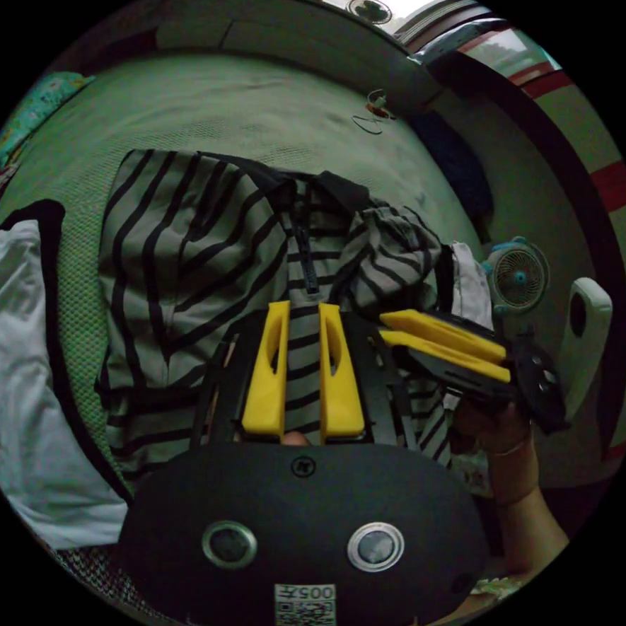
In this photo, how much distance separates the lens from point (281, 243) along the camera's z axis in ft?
0.667

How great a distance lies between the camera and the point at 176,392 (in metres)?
0.140

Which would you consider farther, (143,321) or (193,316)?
(193,316)

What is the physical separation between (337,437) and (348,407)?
0.012 meters

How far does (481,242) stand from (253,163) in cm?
118.3

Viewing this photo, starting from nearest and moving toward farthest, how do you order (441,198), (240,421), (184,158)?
(240,421) < (184,158) < (441,198)

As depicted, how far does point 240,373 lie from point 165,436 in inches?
5.74

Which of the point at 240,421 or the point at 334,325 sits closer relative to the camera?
the point at 240,421

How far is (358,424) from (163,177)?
0.880 feet

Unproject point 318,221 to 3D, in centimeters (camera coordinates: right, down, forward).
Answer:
(0.8, -12.5, 25.7)

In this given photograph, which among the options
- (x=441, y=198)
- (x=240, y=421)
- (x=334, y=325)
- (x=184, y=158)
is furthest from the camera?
(x=441, y=198)

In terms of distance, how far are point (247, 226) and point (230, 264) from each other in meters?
0.041

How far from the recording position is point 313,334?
0.229 metres

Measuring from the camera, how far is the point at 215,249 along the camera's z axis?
17.0 cm

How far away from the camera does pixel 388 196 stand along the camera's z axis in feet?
1.343

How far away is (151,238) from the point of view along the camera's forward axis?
0.448ft

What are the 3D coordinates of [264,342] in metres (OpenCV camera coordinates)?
(-0.023, 0.014, 0.092)

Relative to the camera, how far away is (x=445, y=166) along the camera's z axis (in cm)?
80.0

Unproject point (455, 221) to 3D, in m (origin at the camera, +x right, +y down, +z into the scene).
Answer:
(0.581, -0.374, 0.644)

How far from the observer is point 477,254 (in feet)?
2.345

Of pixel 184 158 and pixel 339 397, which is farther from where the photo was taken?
pixel 184 158

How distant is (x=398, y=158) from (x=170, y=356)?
82.0 cm

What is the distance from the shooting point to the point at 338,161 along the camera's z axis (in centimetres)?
35.6
